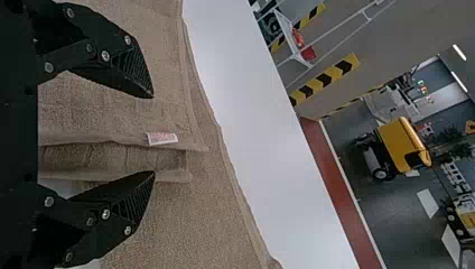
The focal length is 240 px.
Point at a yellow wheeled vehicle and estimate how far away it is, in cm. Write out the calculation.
Position in the image: (394, 151)
Edges: (382, 125), (403, 172)
Apparent size = √((403 - 382)² + (172 - 125)²) = 51 px
Actual size ≈ 73.5 cm
Distance = focal length · actual size / apparent size = 240 · 73.5 / 51 = 345.9 cm
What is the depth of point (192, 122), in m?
0.301
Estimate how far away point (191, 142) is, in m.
0.282
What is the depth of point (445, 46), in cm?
213.5
